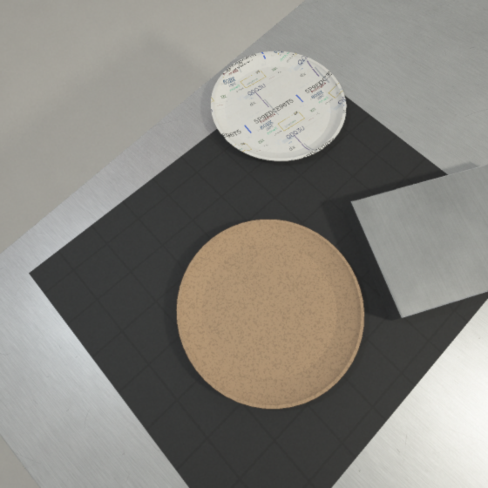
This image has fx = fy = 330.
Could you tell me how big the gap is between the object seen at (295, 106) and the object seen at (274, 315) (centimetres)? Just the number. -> 5.9
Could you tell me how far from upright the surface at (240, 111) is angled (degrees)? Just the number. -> 90
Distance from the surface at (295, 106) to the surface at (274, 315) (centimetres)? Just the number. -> 20.7
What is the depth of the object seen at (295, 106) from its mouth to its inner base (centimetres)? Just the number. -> 0.7
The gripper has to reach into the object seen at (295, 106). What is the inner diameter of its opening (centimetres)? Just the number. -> 12.7
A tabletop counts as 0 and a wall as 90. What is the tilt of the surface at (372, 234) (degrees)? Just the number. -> 1
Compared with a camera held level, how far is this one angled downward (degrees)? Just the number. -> 71
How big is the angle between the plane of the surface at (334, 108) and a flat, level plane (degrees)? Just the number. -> 24
